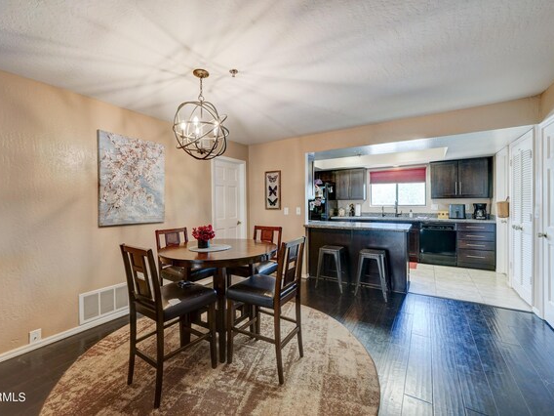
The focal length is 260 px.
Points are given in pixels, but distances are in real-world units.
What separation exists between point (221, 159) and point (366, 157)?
3495mm

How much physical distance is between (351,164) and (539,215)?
3915 millimetres

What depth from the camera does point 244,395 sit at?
1.74m

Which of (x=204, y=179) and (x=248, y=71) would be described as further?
(x=204, y=179)

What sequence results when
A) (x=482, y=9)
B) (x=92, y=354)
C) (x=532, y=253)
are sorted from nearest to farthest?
(x=482, y=9), (x=92, y=354), (x=532, y=253)

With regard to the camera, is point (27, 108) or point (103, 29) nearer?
point (103, 29)

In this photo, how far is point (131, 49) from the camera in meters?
1.91

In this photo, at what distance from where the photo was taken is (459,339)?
2.53 m

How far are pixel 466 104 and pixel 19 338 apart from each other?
16.8ft

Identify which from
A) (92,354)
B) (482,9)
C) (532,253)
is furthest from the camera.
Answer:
(532,253)

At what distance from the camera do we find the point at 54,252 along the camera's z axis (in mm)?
2442

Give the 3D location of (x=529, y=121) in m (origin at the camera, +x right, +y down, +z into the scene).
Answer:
(2.78, -0.95, 3.02)

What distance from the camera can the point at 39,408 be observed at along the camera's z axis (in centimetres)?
160

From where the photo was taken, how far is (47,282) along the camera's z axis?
239cm

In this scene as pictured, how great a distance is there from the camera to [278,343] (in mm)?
1881

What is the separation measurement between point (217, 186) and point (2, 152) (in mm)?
2671

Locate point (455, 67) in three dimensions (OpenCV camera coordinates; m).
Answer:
(1.51, -1.19, 2.30)

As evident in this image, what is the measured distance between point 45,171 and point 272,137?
3084 millimetres

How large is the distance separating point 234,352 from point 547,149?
3687 mm

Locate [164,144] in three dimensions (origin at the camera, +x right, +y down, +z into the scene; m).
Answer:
(-1.54, -0.87, 3.52)

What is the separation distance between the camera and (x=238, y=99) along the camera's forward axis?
2879 millimetres

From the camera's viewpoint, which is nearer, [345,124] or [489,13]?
[489,13]

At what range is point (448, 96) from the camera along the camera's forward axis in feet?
9.49
